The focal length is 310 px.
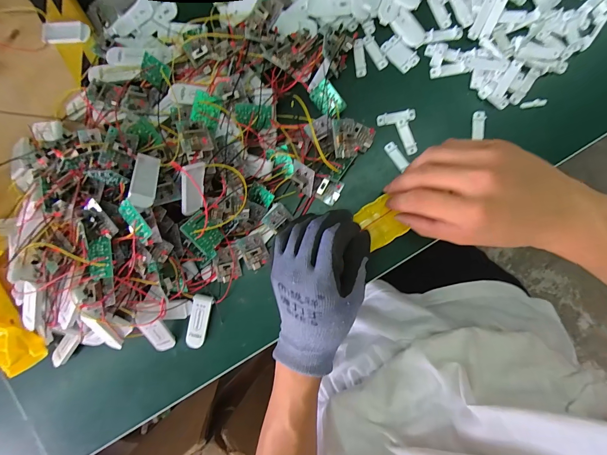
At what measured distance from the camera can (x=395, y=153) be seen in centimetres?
31.3

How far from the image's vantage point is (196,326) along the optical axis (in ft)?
1.11

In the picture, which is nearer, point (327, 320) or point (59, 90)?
point (327, 320)

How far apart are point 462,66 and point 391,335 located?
308 mm

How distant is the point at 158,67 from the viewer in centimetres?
30.8

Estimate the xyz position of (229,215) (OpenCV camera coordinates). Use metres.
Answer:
(-0.072, -0.012, 0.300)

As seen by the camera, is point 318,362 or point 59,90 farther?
point 59,90

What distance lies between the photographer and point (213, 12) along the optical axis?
32.4 centimetres

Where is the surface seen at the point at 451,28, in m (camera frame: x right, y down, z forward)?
(0.144, -0.193, 0.300)

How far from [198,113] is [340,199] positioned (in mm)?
163

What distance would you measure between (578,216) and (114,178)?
0.36 meters

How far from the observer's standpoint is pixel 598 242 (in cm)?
22.7

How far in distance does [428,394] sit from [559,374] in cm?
13.6

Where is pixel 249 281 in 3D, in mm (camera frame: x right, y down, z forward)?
(-59, 59, 336)

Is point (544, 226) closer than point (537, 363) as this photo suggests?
Yes

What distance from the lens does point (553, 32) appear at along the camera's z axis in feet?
0.95

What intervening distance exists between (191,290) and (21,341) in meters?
0.19

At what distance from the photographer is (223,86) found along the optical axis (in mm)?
296

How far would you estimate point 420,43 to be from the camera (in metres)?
0.30

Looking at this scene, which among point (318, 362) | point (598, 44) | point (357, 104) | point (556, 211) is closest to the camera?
point (556, 211)

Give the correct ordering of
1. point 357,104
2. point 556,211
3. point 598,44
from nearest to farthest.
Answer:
1. point 556,211
2. point 357,104
3. point 598,44

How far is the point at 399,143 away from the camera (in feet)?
1.03

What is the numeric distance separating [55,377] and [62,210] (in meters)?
0.23
